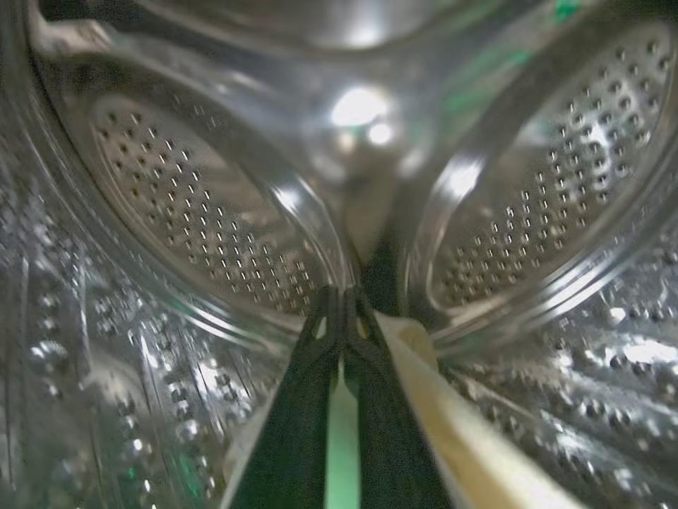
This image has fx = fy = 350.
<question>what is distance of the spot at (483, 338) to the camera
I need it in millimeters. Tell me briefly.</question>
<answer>Along the camera's viewing axis, the spot at (483, 338) is 300 mm out.</answer>
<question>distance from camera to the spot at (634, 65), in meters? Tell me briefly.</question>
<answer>The camera sees the spot at (634, 65) at a depth of 0.207 m.</answer>
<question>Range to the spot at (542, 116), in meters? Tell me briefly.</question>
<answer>The distance between the lens and the spot at (542, 116) is 0.235 m.</answer>
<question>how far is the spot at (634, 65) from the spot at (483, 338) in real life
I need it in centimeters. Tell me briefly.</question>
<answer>The estimated distance from the spot at (634, 65) to the spot at (483, 338) is 22.4 cm.</answer>
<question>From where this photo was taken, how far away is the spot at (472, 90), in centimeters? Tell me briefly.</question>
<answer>The spot at (472, 90) appears at a camera distance of 23.0 cm.</answer>
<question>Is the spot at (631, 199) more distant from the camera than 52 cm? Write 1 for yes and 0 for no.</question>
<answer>0</answer>
